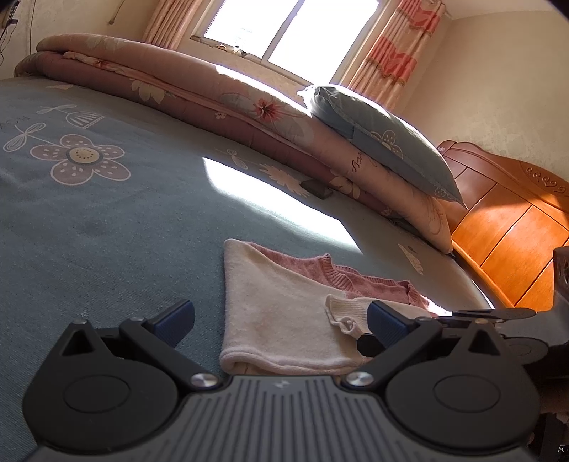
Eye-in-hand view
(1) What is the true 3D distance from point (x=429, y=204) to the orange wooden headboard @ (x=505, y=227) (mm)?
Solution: Estimated: 407 millimetres.
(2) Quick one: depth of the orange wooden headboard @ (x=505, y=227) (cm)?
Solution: Roughly 85.8 centimetres from the viewpoint.
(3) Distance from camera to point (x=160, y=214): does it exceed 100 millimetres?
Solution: yes
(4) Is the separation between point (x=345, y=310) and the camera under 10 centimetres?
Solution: no
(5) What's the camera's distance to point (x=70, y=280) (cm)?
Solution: It's roughly 15.7 centimetres from the lens.
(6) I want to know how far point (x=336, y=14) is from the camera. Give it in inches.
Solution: Maybe 71.0 inches.
